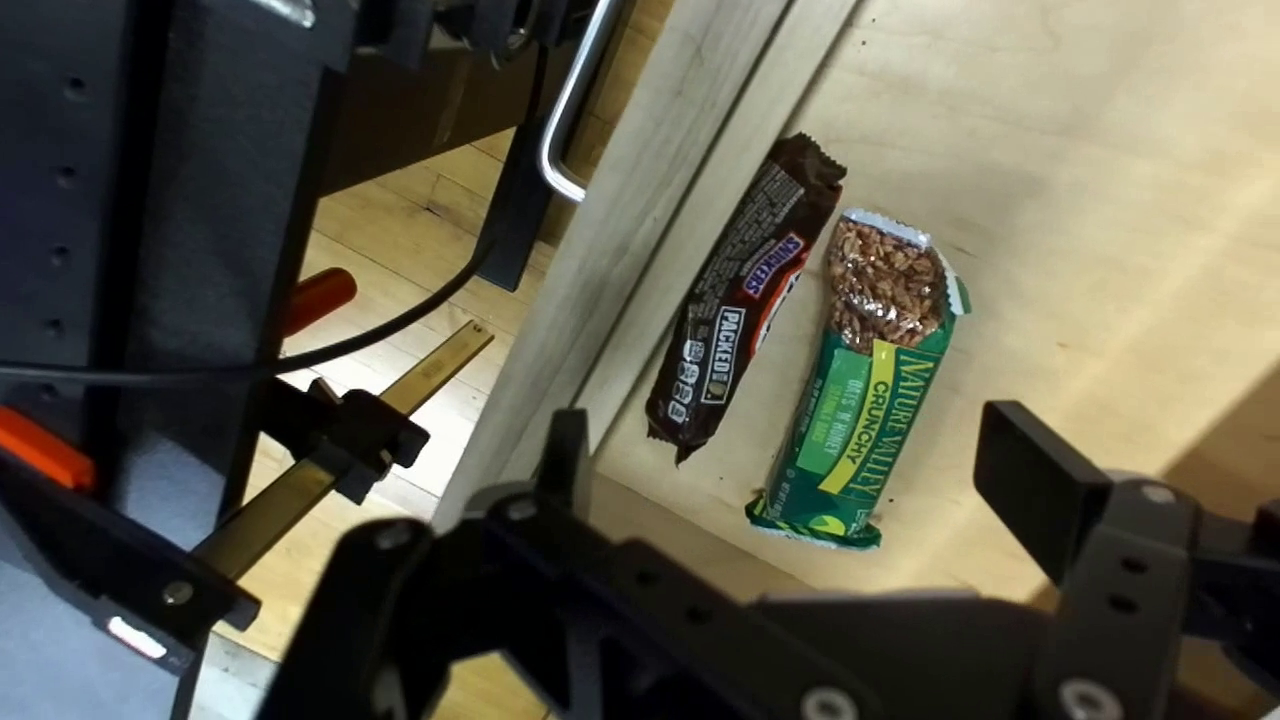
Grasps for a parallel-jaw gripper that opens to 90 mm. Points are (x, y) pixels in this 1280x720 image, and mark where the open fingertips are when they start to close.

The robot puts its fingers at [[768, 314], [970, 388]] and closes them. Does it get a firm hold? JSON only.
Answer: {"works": true}

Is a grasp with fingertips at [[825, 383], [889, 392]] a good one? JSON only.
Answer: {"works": false, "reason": "too_narrow"}

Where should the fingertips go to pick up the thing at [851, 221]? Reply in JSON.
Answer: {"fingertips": [[776, 373], [939, 403]]}

